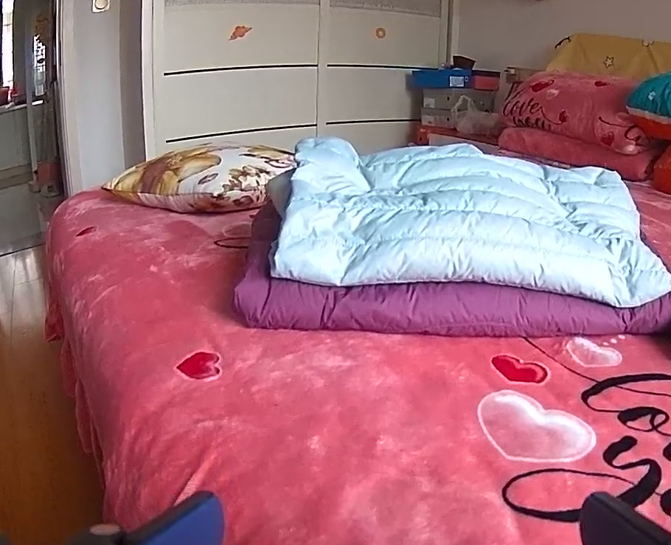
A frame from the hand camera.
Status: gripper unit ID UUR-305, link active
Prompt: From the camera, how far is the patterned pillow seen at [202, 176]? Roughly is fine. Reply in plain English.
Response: The depth is 89cm.

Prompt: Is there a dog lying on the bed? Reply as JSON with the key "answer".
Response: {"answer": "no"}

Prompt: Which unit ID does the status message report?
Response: The reported unit ID is UUR-305.

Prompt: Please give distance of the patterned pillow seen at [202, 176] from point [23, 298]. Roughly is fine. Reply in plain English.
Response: Roughly 138cm in a straight line.

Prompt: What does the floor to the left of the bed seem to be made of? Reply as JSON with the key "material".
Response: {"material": "wood"}

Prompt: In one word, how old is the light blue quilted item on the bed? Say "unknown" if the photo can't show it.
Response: Unknown

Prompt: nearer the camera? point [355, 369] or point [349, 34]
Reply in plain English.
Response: Point [355, 369] is the nearer one.

